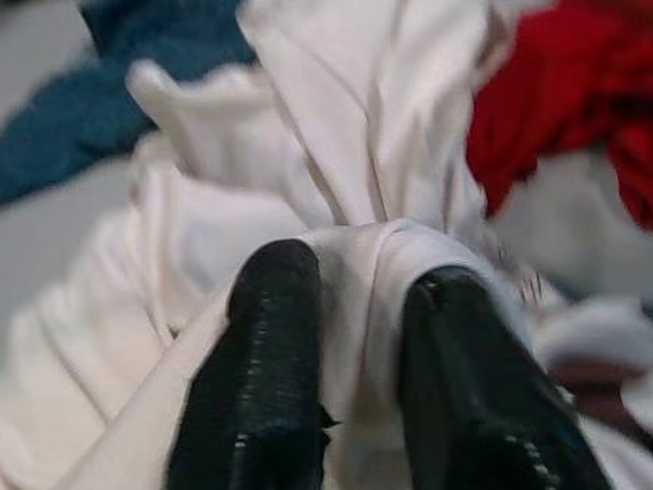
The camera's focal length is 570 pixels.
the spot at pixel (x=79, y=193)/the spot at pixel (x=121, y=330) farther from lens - the spot at pixel (x=79, y=193)
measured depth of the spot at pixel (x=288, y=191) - 10.4 inches
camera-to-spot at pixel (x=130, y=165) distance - 16.8 inches
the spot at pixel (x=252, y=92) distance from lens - 11.3 inches
